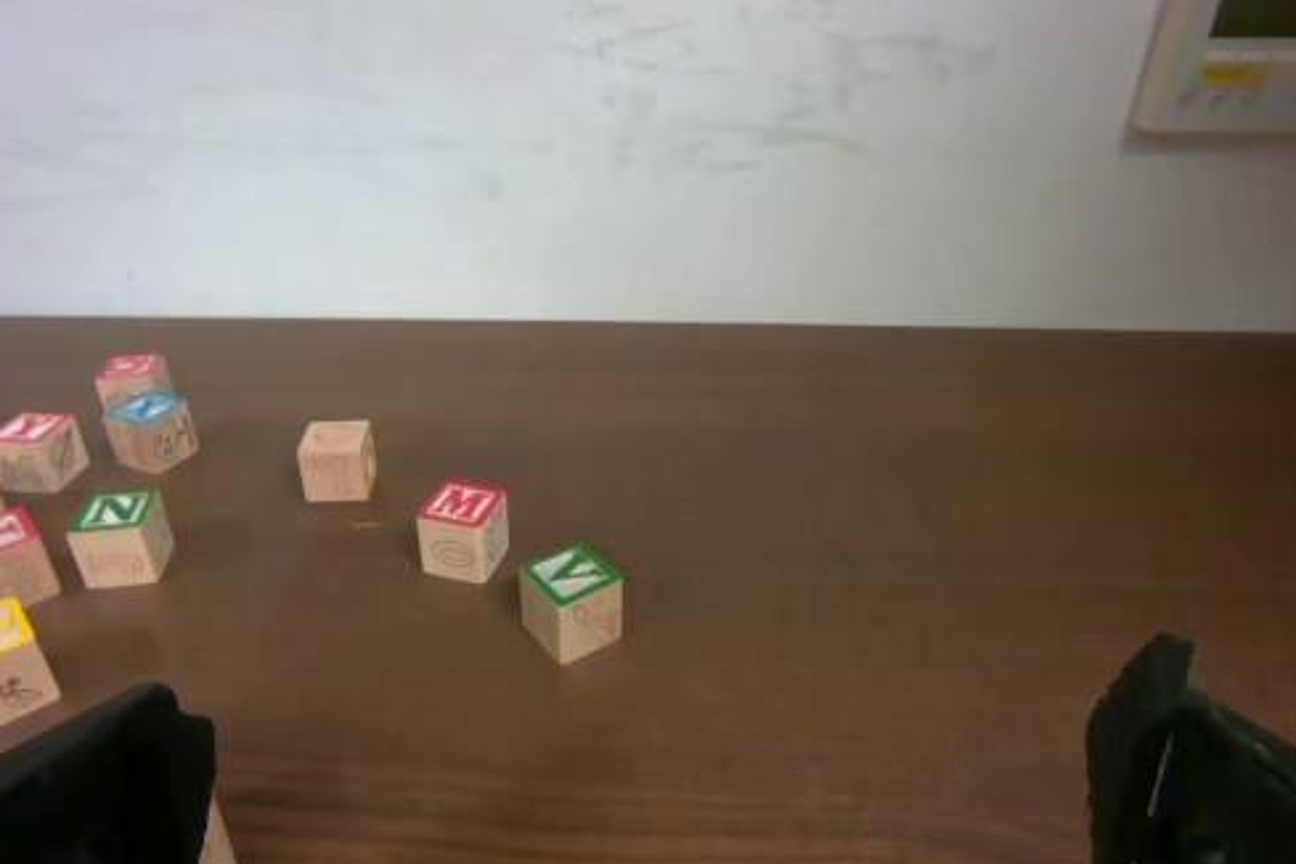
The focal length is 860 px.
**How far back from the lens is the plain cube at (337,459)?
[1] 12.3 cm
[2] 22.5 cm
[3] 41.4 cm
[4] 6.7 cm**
3

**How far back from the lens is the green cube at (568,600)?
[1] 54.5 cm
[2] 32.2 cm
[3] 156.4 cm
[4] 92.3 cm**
2

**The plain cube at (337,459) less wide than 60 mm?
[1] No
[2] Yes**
2

